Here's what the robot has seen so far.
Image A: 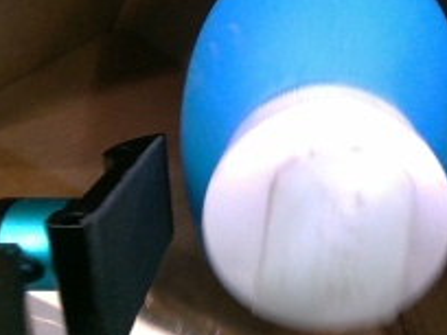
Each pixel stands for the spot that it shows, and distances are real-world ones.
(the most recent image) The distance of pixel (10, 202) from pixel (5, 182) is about 40 mm.
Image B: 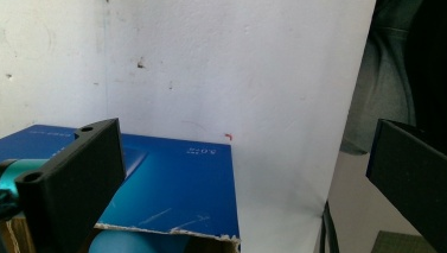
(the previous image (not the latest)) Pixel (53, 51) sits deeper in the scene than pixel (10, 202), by 90 mm.
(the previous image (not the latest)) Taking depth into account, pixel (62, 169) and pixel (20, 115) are 23 mm apart.
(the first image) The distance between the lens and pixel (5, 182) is 120 mm.
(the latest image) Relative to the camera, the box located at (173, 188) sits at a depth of 221 mm.
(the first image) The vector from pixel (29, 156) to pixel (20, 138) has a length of 7 mm.
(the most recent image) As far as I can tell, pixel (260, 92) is 310 mm from the camera.
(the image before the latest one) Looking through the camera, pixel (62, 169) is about 134 mm away.
